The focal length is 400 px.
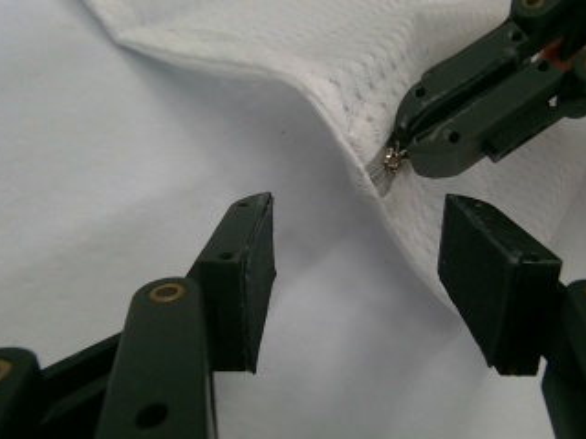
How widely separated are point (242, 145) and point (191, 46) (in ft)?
0.12

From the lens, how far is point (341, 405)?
0.12m

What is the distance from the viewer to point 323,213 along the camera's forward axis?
0.14 metres

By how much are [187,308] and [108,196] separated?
0.240 feet

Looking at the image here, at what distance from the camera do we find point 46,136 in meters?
0.12

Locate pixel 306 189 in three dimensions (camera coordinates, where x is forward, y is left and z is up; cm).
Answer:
(14.5, -0.5, 1.1)

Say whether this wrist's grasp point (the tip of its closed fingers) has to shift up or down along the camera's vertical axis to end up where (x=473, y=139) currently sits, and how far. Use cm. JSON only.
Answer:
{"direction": "up", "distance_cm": 2.8}

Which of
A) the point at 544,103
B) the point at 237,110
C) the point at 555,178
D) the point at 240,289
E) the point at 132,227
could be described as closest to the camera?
the point at 240,289

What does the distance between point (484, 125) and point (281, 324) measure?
0.08 meters

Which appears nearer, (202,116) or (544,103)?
(544,103)

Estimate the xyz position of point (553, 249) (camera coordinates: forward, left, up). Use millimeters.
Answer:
(178, -122, -14)

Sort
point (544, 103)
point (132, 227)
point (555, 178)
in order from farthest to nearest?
point (555, 178) > point (132, 227) > point (544, 103)

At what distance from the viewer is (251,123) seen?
0.15 metres

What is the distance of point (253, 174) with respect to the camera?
0.14m

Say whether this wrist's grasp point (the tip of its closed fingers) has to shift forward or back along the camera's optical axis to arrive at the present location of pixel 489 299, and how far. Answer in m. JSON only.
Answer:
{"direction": "back", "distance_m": 0.040}

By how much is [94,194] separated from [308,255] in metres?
0.07

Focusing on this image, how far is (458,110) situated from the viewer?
0.11m

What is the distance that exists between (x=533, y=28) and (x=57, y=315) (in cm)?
15.4

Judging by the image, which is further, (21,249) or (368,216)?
(368,216)

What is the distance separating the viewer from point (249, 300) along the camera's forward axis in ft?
0.24

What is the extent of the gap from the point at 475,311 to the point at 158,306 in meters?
0.06

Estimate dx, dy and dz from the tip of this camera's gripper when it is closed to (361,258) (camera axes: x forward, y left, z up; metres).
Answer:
(0.031, -0.007, -0.008)

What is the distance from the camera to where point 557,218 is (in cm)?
18.5

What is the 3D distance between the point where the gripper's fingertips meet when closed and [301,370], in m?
0.04

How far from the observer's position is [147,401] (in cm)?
4.8

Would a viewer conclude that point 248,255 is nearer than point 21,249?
Yes

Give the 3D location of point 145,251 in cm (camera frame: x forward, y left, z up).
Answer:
(12.1, 4.4, -1.0)
